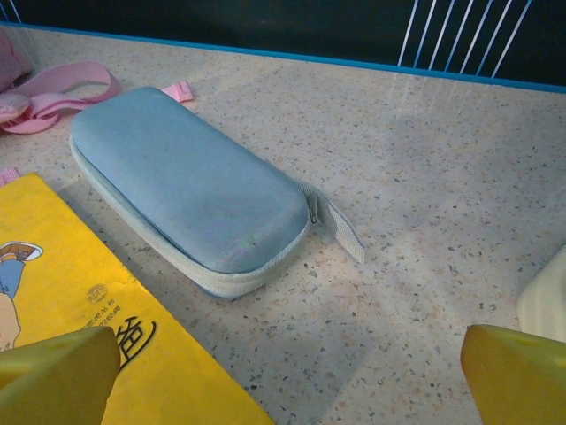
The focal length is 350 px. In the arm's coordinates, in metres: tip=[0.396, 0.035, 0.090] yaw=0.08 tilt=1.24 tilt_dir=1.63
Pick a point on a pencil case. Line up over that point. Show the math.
Pencil case: pixel (186, 186)
Spot straight below the gripper: (278, 422)
Error right in the image ≈ -0.053 m
Error up in the image ≈ 0.104 m
Image right, in the arm's axes = (cos(yaw), sin(yaw)) = (cos(0.08), sin(0.08)) = (0.997, 0.080)
Image up, in the arm's axes = (-sin(yaw), cos(yaw)) = (-0.080, 0.997)
Move = error right × image right + error up × image up = -0.053 × (0.997, 0.080) + 0.104 × (-0.080, 0.997) = (-0.061, 0.099) m
Target = tip + move = (0.396, 0.035) + (-0.061, 0.099) = (0.335, 0.134) m
Distance to move = √((-0.061)² + 0.099²) = 0.116 m
Lined up already (within 0.02 m)? 0.116 ≥ 0.02, so no
